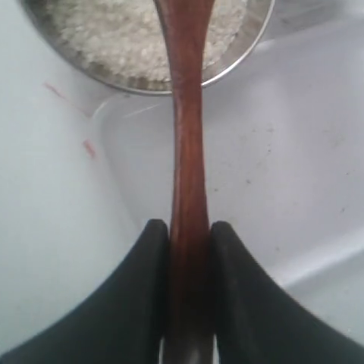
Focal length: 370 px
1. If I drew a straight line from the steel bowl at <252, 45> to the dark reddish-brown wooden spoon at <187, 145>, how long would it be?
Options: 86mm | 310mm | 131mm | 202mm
131mm
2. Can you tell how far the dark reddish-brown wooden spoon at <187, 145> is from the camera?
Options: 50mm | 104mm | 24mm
104mm
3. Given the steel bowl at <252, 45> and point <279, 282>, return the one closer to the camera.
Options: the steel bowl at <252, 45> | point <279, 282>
the steel bowl at <252, 45>
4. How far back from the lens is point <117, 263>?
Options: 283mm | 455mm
283mm
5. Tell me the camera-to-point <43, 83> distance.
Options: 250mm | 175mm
250mm
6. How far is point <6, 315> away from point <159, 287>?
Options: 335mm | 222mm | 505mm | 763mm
222mm
